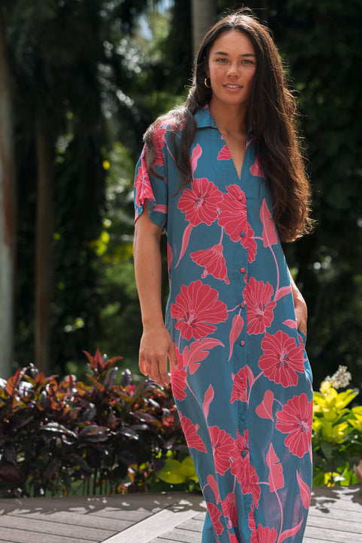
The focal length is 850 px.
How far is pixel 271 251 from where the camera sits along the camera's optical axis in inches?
82.2

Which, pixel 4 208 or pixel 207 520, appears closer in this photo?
pixel 207 520

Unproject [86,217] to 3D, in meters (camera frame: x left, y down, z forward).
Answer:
(1.55, -0.89, 14.03)

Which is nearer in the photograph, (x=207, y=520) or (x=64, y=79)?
(x=207, y=520)

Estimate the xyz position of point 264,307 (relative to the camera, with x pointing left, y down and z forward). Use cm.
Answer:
(-20, 9, 205)

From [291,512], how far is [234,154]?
0.87 m

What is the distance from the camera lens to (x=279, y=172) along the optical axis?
2.11 meters

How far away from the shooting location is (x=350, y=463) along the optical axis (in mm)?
3796

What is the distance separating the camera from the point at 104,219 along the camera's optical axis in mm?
14621

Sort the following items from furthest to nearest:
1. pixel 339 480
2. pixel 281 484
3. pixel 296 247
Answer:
pixel 296 247, pixel 339 480, pixel 281 484

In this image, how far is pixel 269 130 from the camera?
212cm

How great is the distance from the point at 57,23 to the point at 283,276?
995cm

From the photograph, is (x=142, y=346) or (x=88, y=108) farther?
(x=88, y=108)

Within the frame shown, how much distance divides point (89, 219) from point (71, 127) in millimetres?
1527

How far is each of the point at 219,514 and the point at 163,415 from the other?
175cm

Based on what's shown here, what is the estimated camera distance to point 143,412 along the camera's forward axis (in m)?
3.76

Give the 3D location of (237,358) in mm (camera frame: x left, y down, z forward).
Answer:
(-133, 206, 2020)

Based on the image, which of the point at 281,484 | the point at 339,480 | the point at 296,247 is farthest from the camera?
the point at 296,247

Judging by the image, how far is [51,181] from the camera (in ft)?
43.2

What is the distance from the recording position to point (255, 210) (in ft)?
6.84

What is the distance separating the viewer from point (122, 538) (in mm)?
2920

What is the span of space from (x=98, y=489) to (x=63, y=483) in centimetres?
18

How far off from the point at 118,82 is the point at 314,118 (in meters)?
4.19
